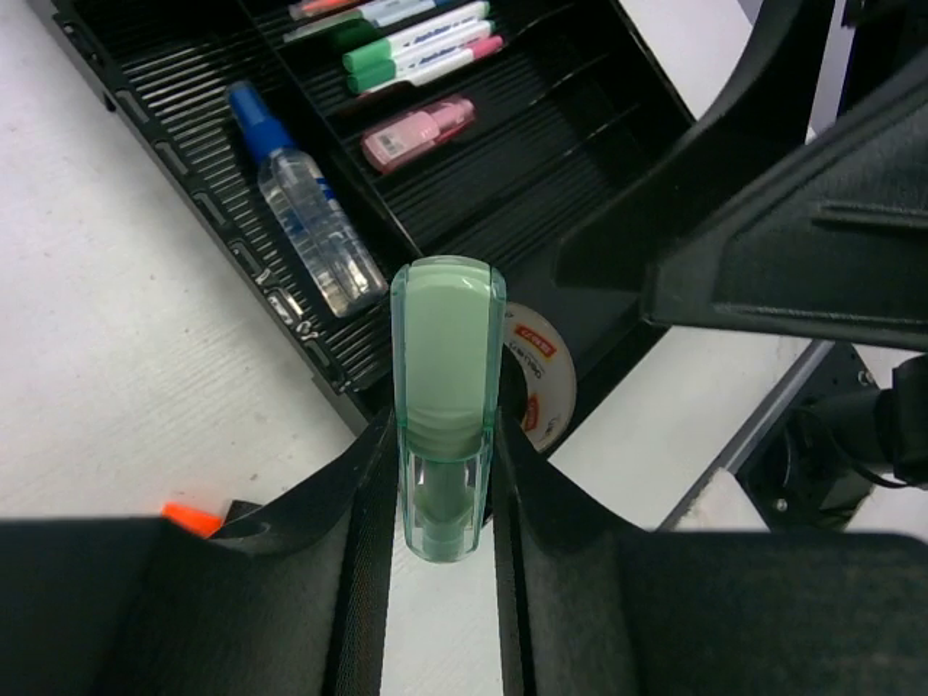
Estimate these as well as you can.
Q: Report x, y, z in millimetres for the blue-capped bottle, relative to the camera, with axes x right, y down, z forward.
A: (-68, -45, 291)
